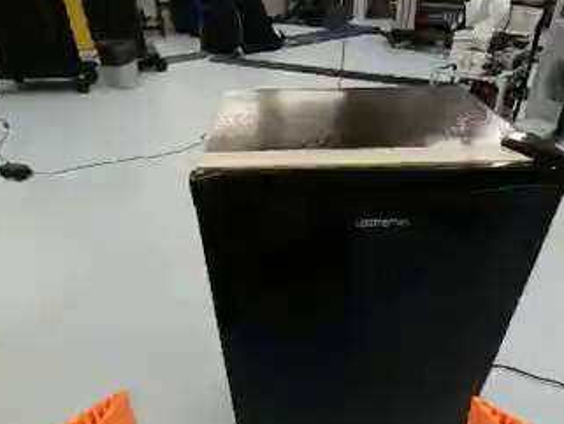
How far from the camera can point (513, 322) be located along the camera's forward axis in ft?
4.704

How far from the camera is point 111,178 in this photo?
268.2 centimetres

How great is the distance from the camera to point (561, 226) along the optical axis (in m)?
2.056

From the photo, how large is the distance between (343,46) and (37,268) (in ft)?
18.078

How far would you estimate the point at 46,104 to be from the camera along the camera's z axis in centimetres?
434.2

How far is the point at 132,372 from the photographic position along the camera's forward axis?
125.9 centimetres

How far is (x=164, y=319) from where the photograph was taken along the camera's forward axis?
148.7cm

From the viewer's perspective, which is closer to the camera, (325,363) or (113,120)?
(325,363)

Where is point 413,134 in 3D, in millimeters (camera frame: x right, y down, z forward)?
(196, -109, 656)

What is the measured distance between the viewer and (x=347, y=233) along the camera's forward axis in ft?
1.825

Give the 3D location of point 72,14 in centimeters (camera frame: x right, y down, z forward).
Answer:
(-205.3, -186.9, 479.1)

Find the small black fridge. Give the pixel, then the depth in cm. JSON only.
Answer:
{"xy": [369, 321], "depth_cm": 62.6}

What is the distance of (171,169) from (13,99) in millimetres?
2719

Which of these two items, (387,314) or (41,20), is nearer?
(387,314)

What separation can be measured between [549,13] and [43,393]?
3.834 m

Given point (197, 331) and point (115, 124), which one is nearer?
point (197, 331)

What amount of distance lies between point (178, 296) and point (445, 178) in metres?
1.285

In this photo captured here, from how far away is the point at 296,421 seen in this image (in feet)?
2.429
